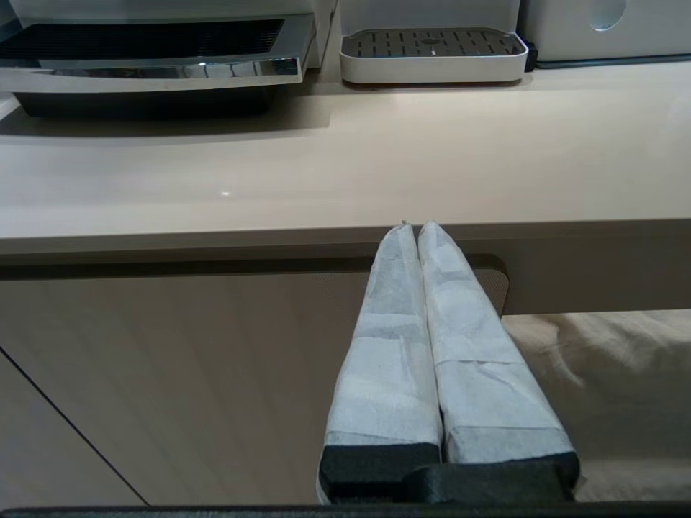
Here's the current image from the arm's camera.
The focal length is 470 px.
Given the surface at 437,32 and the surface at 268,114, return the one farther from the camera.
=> the surface at 437,32
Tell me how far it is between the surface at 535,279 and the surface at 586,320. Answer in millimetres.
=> approximately 342 mm
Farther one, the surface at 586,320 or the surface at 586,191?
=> the surface at 586,320
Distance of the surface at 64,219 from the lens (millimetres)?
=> approximately 332 mm
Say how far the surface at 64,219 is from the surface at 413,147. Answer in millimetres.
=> approximately 260 mm
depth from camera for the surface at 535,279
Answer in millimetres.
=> approximately 339 mm
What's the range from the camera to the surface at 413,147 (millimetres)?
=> approximately 378 mm
